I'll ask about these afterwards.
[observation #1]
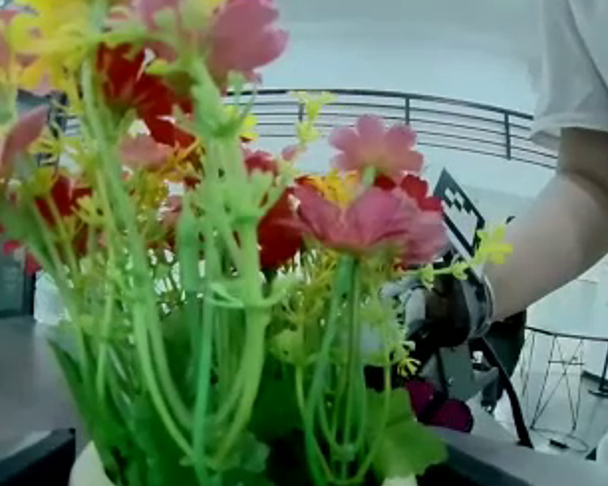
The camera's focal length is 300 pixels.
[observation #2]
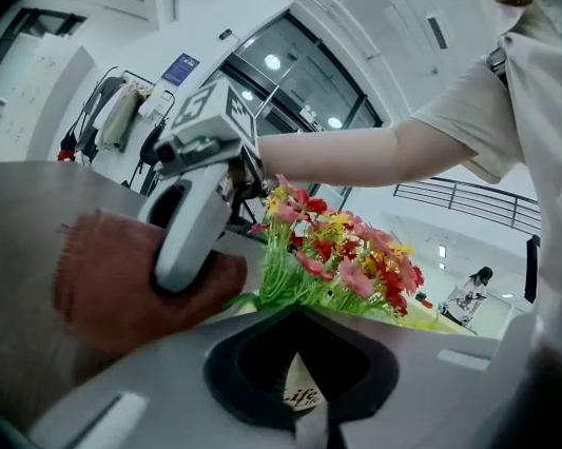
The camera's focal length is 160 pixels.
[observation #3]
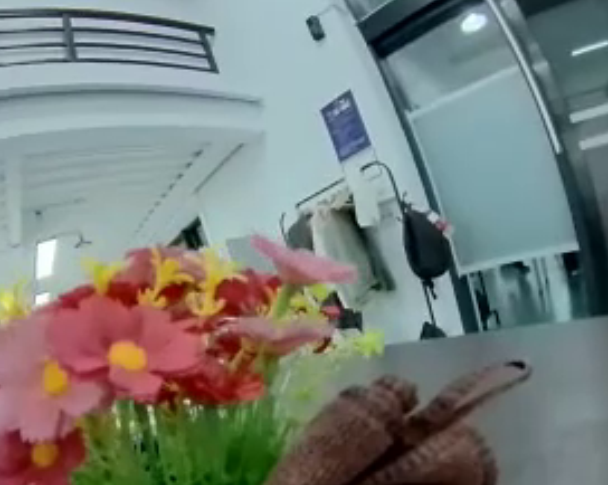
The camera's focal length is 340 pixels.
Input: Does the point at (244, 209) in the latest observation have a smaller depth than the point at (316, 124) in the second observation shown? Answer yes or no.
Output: no
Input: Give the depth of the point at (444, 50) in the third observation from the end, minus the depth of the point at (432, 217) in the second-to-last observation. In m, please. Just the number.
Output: 1.35
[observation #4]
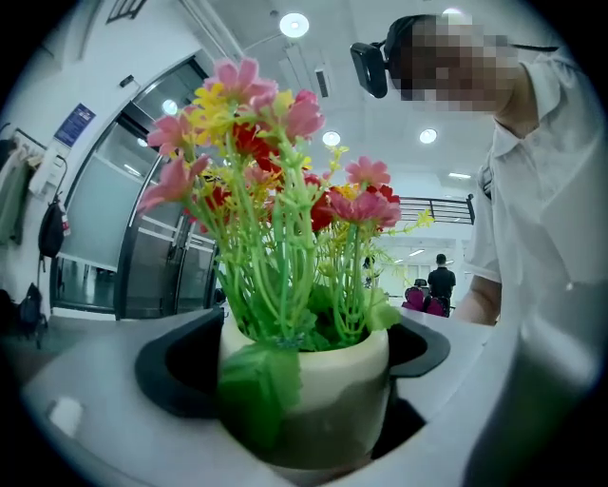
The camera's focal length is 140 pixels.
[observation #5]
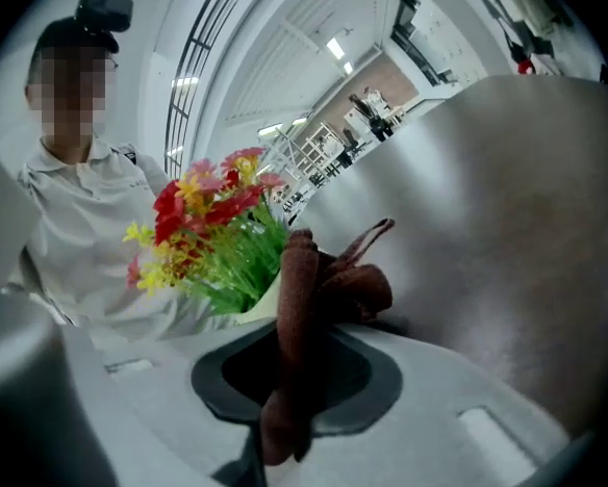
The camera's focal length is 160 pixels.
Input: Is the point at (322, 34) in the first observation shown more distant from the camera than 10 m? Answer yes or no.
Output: no
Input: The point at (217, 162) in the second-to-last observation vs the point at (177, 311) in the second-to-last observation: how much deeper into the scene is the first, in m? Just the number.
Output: 0.71
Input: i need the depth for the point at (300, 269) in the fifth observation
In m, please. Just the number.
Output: 0.08
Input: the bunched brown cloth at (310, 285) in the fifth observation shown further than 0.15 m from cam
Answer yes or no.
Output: no
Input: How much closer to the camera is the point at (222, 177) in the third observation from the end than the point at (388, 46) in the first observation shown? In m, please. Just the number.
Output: 0.66
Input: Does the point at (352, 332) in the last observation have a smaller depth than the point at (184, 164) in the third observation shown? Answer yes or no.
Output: yes
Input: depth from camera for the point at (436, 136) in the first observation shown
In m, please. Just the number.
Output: 3.94
